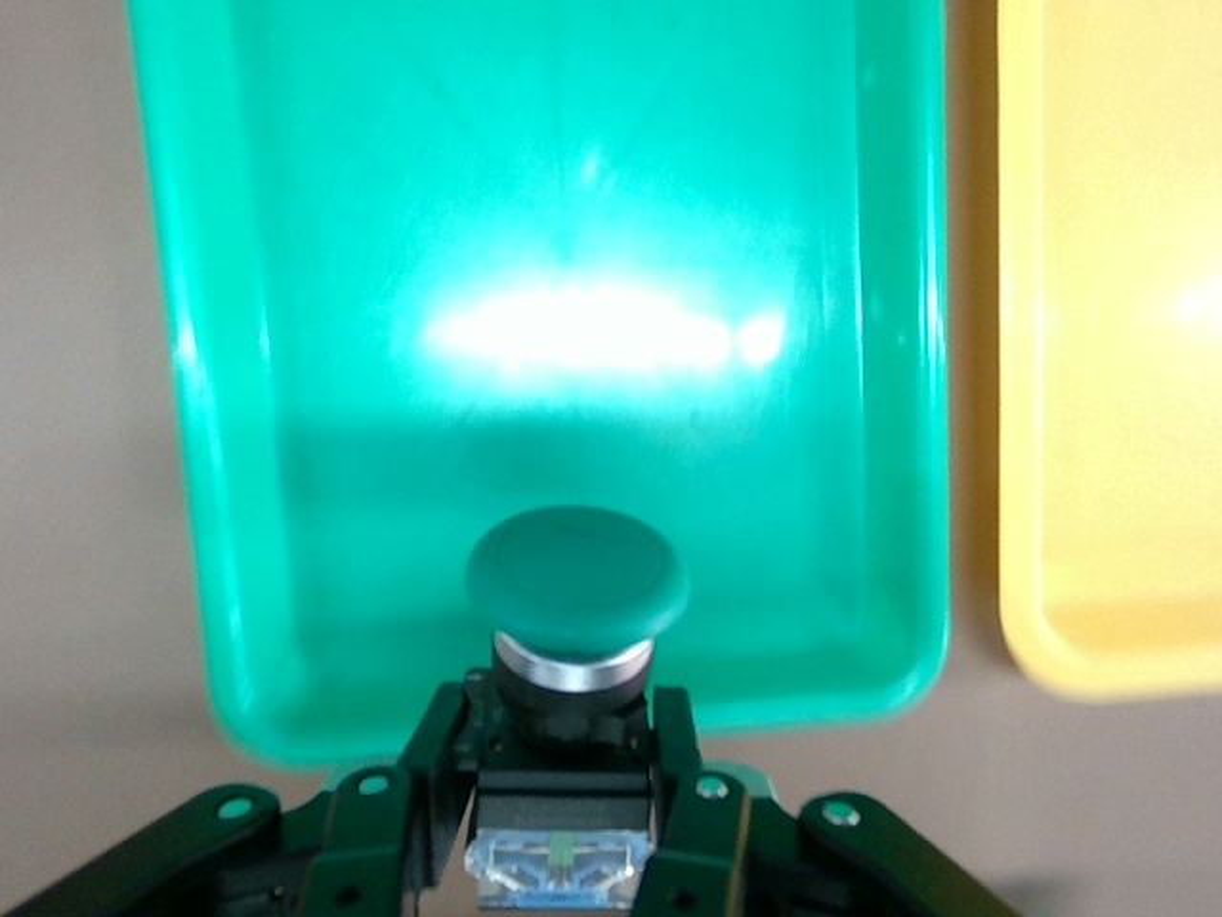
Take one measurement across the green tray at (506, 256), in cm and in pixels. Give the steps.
True span ≈ 24.9 cm
Edge pixels: (178, 382), (944, 374)
Span in pixels = √((944 − 178)² + (382 − 374)²) = 766 px
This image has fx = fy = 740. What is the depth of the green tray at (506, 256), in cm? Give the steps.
Depth = focal length × true span / span in pixels = 740 × 24.9 / 766 = 24.1 cm
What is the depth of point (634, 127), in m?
0.26
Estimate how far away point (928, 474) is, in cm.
25.2
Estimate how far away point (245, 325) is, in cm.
24.7
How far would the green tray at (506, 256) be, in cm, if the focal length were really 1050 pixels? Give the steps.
Depth = focal length × true span / span in pixels = 1050 × 24.9 / 766 = 34.1 cm
